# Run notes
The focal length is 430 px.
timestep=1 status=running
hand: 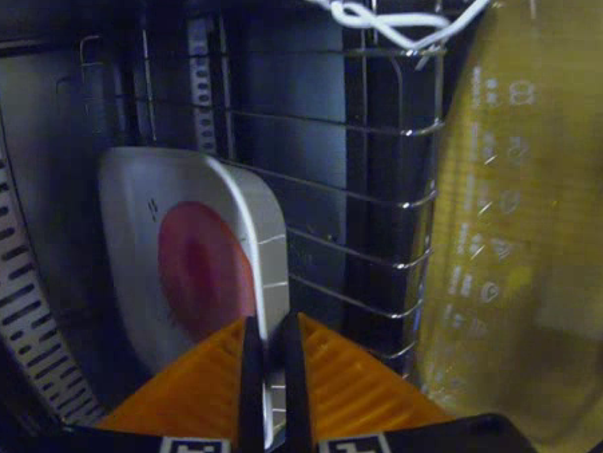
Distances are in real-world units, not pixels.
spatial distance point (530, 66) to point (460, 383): 0.177 m
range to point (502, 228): 0.165 m
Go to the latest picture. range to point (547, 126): 0.142 m
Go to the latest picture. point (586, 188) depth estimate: 0.142 m
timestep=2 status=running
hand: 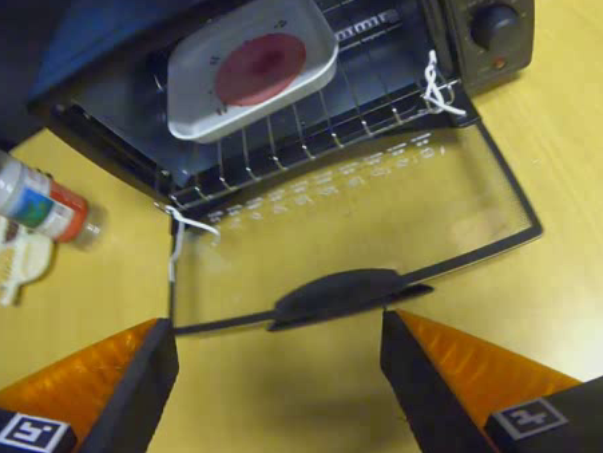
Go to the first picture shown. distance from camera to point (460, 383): 0.203 m
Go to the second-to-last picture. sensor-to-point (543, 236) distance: 0.157 m
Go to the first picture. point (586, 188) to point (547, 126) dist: 0.033 m
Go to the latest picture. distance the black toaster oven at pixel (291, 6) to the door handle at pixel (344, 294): 0.296 m
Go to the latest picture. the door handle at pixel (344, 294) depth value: 0.301 m
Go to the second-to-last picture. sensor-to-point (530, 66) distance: 0.136 m
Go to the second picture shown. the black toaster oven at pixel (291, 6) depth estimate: 0.353 m
